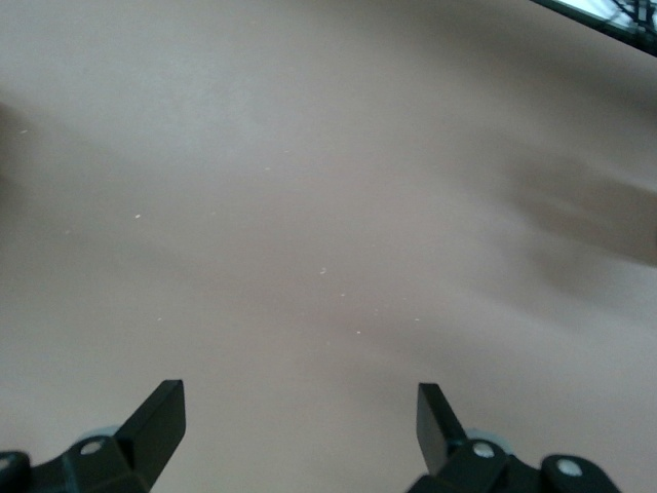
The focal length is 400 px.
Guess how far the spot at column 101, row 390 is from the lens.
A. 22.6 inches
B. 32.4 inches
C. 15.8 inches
A

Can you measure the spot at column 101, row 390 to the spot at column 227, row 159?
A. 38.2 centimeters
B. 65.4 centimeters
A

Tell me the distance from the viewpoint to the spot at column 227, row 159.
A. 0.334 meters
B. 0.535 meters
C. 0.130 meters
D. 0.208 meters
B

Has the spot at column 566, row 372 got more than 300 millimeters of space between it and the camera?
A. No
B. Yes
B

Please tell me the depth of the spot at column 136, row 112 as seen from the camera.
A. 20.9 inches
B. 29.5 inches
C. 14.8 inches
A

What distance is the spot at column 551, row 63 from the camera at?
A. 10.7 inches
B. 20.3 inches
B

